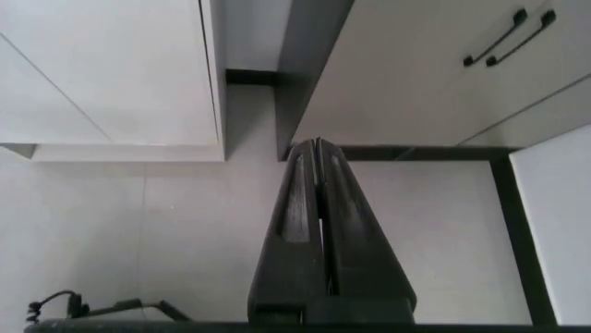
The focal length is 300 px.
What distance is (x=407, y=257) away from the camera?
39.66 inches

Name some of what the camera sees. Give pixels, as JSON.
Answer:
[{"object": "white cabinet", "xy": [111, 74]}]

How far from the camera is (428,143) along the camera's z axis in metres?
0.928

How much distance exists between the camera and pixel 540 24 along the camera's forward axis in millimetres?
472

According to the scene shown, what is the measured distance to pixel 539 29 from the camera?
0.476 meters

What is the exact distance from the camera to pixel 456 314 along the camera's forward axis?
0.983 metres
